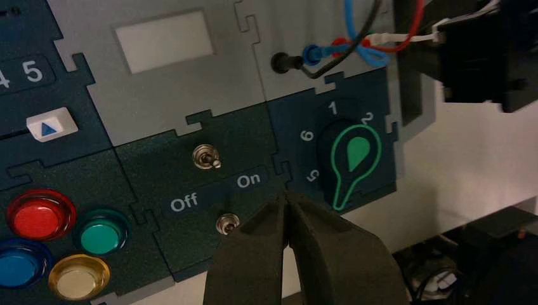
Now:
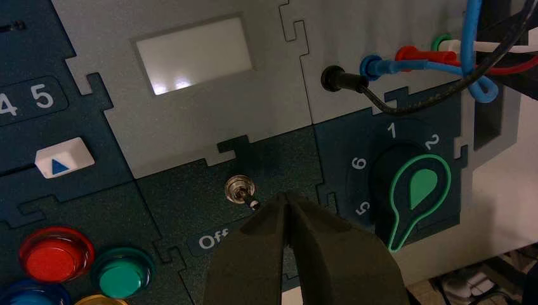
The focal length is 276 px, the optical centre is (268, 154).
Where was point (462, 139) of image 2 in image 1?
[391, 117]
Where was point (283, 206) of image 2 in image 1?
on the gripper
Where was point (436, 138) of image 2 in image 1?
[370, 115]
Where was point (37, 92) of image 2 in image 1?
[28, 68]
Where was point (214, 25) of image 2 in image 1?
[180, 16]
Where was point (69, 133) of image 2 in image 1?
[56, 103]
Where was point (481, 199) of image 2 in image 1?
[426, 181]
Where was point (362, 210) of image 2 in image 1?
[312, 177]
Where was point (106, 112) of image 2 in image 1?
[88, 86]
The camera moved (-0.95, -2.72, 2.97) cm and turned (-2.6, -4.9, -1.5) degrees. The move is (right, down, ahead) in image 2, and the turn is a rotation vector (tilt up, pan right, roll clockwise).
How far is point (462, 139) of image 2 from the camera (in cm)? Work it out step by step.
In image 1: (391, 117)
Lens distortion: small
Without the rotation = (391, 117) rotated by (2.6, 4.9, 1.5) degrees = (423, 106)
Parallax in x = 423 - 462 = -39 px
Pixels from centre = 423 - 268 = 155 px
Depth = (focal length * move right - pixels from centre * move ahead) / parallax = (276 * (-0.95) - 155 * 2.97) / (-39) = (-262.2 - 460.35) / (-39) = -722.55 / (-39) = 18.5 cm
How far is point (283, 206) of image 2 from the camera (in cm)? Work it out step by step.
In image 1: it moves with the camera, so can't triangulate
Depth by eye ~ 11.6 cm
